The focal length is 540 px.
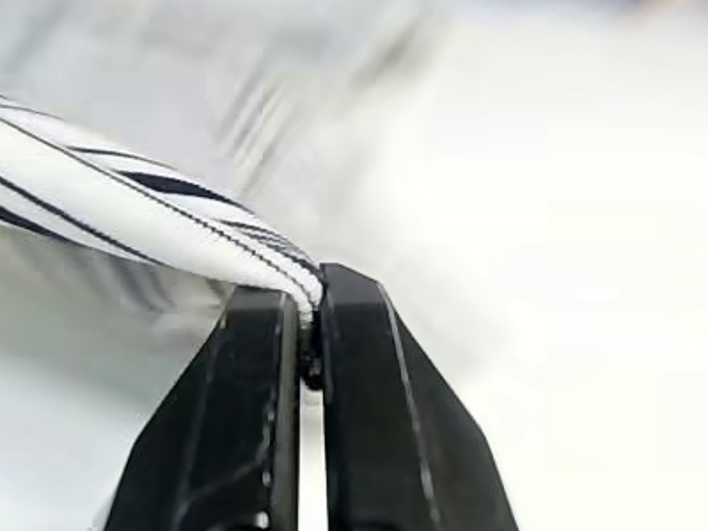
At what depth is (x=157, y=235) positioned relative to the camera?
8.5cm

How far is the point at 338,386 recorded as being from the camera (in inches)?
2.59

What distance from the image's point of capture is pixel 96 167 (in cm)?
9.0

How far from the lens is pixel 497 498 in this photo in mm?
60

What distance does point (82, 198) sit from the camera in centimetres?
8.5

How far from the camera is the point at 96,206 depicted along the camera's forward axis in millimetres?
85

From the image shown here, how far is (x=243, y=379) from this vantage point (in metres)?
0.07

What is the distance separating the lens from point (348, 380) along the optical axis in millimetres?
66

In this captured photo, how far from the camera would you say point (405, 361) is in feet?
0.23
